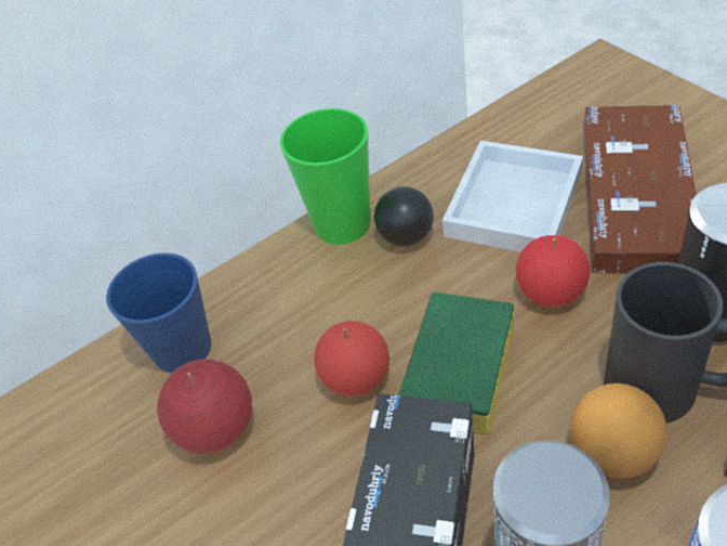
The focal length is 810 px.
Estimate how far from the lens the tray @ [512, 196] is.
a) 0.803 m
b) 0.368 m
a) 0.803 m
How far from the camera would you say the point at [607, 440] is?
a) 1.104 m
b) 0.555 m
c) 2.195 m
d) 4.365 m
b) 0.555 m
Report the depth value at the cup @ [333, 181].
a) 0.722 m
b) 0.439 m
a) 0.722 m
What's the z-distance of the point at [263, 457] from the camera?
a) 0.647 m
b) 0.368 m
a) 0.647 m
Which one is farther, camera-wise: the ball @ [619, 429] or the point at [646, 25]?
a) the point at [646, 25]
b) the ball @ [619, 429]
a) the point at [646, 25]
